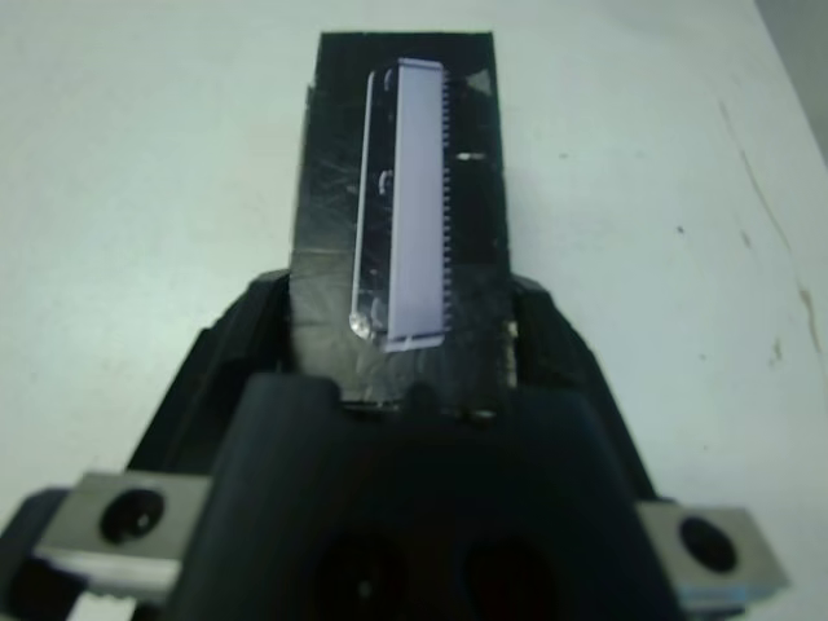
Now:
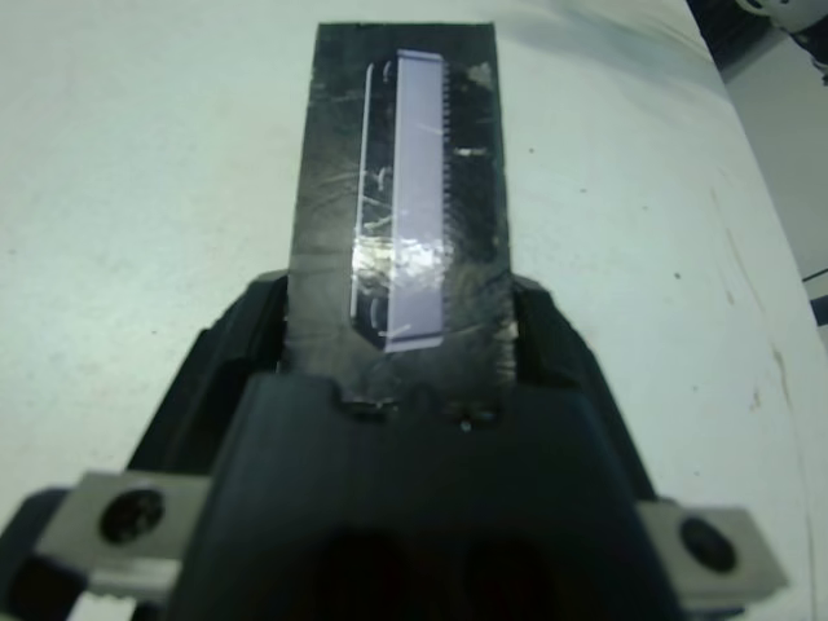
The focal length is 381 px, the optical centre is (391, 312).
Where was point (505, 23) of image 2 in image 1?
out of view
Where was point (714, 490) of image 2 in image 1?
[725, 461]
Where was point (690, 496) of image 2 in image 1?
[697, 471]
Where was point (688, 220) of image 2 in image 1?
[695, 156]
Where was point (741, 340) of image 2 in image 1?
[760, 288]
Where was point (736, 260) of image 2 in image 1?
[755, 191]
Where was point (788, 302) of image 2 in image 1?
[820, 228]
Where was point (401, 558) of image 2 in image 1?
on the gripper
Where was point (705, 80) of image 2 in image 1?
out of view
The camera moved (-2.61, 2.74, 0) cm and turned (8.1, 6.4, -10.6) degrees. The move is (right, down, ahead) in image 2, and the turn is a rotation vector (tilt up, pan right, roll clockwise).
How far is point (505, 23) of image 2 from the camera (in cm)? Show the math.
In image 1: out of view, so can't triangulate
Depth ≈ 24.0 cm
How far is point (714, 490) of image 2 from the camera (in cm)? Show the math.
In image 1: (725, 461)
Lens distortion: small
Corrected for the turn = (725, 461) rotated by (-8.1, -6.4, 10.6) degrees = (641, 567)
Parallax in y = 567 - 490 = 77 px
Pixels from centre = 567 - 312 = 255 px
Depth = (focal length · move down - pixels from centre · move ahead) / parallax = (381 · 2.74 - 255 · 0) / 77 = (1043.94 - 0) / 77 = 1043.94 / 77 = 13.6 cm
